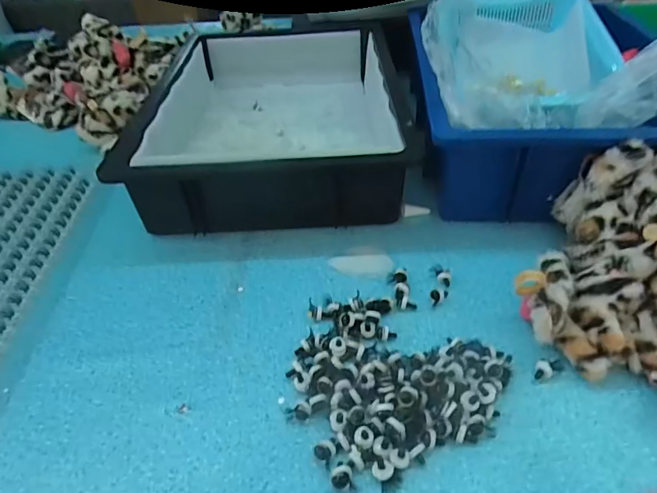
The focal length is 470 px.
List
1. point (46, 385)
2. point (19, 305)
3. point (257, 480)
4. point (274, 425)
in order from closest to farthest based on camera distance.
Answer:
point (257, 480)
point (274, 425)
point (46, 385)
point (19, 305)

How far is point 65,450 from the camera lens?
1.083 ft

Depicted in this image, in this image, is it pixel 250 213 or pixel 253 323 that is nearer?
pixel 253 323

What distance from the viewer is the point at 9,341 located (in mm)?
406

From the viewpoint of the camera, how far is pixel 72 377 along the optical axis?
0.38m

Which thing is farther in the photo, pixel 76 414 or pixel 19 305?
pixel 19 305

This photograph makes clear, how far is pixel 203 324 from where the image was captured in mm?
411

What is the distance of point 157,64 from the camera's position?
749 mm

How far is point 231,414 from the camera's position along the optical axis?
13.57 inches

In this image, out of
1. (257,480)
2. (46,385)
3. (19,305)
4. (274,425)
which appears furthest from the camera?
(19,305)

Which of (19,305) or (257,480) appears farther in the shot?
(19,305)

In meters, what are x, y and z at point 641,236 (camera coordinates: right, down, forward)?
(0.256, -0.008, 0.384)

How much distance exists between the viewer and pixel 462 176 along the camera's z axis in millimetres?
475

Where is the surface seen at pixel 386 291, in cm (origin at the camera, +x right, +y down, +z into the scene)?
(5.3, 4.2, 43.0)

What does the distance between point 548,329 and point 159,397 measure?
0.30 m

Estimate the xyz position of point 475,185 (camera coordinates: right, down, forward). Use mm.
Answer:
(150, -62, 477)

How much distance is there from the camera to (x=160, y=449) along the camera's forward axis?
32.6cm

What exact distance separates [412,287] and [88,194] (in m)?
0.41

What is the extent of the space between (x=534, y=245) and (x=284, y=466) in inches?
12.50

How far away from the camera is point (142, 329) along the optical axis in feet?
1.34

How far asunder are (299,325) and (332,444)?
0.12m

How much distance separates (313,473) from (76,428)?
17.8 cm

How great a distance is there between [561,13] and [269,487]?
2.398 feet
